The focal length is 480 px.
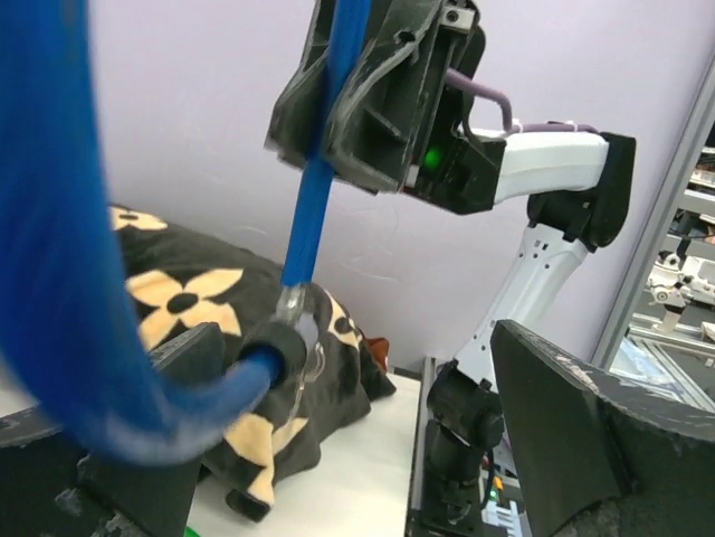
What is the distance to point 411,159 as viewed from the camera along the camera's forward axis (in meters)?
0.232

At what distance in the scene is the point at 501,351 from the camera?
0.454 ft

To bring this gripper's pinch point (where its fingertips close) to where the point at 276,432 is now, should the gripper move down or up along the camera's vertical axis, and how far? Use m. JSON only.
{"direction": "down", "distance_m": 0.145}

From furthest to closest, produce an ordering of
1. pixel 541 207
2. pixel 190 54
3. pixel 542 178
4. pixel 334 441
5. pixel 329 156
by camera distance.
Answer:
pixel 190 54
pixel 334 441
pixel 541 207
pixel 542 178
pixel 329 156

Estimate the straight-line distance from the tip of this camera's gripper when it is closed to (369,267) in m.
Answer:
0.727

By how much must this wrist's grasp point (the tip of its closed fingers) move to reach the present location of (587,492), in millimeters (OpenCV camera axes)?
(42, 22, -62)

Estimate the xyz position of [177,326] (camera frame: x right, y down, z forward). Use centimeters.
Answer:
(-19.4, 6.2, 52.1)

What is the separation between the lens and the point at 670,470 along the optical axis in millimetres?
63

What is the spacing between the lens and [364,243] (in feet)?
2.834

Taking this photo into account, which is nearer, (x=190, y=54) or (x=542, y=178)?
(x=542, y=178)

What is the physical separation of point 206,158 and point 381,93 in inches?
28.46

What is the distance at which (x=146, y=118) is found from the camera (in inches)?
34.11

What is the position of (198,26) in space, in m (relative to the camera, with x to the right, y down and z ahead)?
(-0.265, -0.403, 0.805)

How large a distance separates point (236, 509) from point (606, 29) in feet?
2.617

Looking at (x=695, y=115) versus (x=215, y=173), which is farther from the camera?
(x=215, y=173)

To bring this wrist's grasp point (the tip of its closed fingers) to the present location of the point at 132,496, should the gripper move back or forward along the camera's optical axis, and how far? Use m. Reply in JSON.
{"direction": "back", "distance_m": 0.058}

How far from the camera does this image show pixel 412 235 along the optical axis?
2.769 ft

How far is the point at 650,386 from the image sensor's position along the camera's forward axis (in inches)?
37.74

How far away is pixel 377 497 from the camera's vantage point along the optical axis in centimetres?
55.8

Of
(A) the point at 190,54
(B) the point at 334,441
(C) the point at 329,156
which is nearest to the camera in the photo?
(C) the point at 329,156

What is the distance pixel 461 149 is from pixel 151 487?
0.292 meters

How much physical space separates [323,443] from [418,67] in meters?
0.520

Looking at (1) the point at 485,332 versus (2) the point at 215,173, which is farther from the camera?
(2) the point at 215,173

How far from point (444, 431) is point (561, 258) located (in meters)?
0.246

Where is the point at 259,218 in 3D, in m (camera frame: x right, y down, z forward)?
(-0.178, -0.091, 0.886)

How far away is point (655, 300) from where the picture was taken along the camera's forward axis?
1243 millimetres

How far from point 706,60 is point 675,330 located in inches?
31.35
